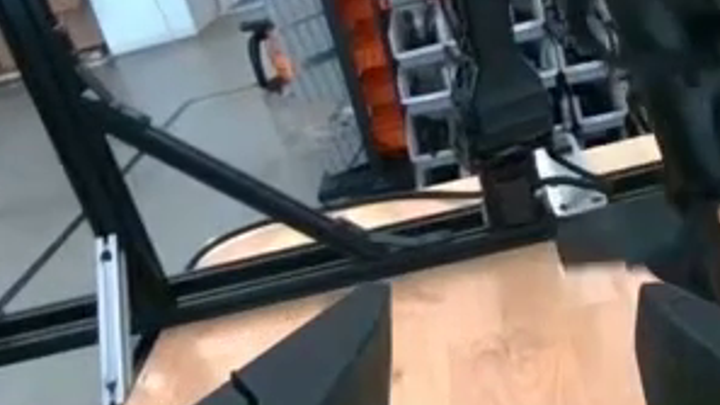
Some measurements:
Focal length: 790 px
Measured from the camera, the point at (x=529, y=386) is 540 millimetres away.
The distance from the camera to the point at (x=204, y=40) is 5830 millimetres.
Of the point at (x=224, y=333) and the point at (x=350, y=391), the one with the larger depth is the point at (x=224, y=333).
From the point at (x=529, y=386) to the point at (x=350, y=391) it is 489 millimetres.
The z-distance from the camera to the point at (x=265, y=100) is 4493 millimetres.
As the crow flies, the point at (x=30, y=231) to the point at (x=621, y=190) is 3452 millimetres.
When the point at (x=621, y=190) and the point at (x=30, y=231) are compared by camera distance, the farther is the point at (x=30, y=231).
